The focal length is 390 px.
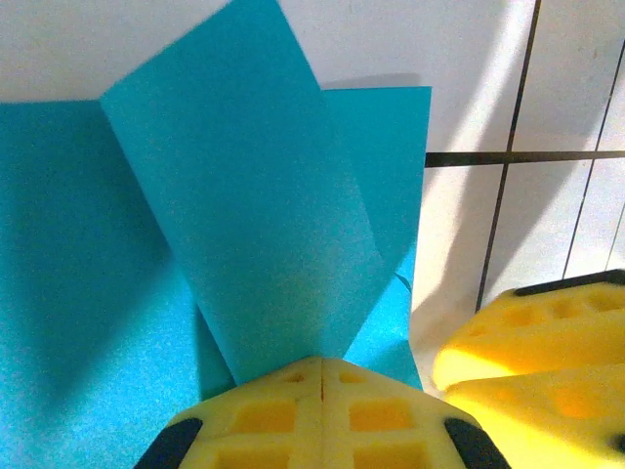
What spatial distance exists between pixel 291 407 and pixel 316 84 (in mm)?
59

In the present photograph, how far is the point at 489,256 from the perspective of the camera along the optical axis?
0.466 feet

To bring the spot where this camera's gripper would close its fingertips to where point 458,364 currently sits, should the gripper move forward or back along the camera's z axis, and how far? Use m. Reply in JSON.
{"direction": "forward", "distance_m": 0.022}

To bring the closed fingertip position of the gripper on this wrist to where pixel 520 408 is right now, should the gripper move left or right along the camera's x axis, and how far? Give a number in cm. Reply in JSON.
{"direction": "right", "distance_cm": 4.6}

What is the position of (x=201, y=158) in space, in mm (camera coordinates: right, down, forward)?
(-17, -12, 60)

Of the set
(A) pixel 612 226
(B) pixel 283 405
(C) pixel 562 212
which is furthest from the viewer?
(A) pixel 612 226

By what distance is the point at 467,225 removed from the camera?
0.125 metres

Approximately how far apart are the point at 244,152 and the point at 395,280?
5.6 cm

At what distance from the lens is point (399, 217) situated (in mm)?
96

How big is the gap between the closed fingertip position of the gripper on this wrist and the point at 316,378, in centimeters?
1.6

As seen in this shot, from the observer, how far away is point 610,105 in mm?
188

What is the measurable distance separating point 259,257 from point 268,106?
0.027m

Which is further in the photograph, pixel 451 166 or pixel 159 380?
pixel 451 166

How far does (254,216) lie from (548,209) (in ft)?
0.504

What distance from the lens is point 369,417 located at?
0.239ft

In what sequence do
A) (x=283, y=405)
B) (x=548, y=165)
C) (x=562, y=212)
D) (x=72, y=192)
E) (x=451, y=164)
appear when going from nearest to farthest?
(x=72, y=192) → (x=283, y=405) → (x=451, y=164) → (x=548, y=165) → (x=562, y=212)

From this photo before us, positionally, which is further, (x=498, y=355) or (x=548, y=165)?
(x=548, y=165)

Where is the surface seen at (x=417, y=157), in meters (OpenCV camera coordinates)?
(0.026, -0.019, 0.094)

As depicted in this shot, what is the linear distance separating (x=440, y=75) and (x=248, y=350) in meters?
0.079

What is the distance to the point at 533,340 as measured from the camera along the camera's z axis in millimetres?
108

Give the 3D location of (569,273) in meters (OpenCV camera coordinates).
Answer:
(0.148, 0.021, 0.219)

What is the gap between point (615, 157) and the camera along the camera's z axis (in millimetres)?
220

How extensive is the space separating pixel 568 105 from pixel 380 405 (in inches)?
5.87

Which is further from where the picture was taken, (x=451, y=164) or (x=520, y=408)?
(x=451, y=164)

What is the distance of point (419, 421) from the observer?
6.4 cm

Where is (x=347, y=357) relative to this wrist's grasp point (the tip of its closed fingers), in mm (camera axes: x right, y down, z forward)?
(8, -4, 4)

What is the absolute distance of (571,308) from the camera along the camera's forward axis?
0.116 metres
